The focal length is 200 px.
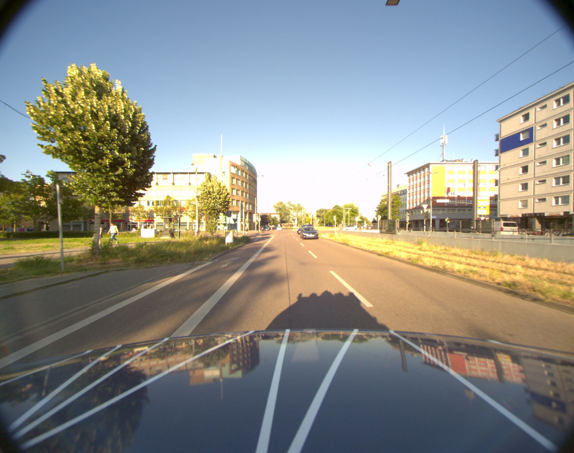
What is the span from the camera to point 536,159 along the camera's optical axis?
31329mm

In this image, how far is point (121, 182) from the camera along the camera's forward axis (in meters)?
8.83

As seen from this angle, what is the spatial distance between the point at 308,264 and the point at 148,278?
19.5 ft

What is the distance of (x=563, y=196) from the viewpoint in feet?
93.5

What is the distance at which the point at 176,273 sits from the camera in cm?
766

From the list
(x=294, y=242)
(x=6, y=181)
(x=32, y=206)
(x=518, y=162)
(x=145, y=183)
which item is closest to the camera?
(x=145, y=183)

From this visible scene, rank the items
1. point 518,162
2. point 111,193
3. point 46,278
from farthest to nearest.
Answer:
point 518,162 → point 111,193 → point 46,278

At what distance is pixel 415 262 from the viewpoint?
25.3 ft

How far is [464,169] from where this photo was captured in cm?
6672

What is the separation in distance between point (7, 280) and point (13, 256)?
6534mm

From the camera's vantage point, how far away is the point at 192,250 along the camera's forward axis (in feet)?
36.9

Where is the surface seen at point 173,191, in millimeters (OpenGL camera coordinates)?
(-38408, 12318, -67345)

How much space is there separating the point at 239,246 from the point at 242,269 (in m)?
9.16

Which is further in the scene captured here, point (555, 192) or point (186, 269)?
point (555, 192)

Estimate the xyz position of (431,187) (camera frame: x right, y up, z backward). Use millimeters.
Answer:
(47327, 13537, -66769)

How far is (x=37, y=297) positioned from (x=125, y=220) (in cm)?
7881

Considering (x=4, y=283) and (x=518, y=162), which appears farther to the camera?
(x=518, y=162)

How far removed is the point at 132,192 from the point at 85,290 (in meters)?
6.16

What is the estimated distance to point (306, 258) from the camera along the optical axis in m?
10.3

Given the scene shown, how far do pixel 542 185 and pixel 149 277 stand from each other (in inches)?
1970

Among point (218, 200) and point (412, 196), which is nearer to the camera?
point (218, 200)

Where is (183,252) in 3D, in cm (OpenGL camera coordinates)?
(-559, -126, -1076)

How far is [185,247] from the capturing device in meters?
12.2
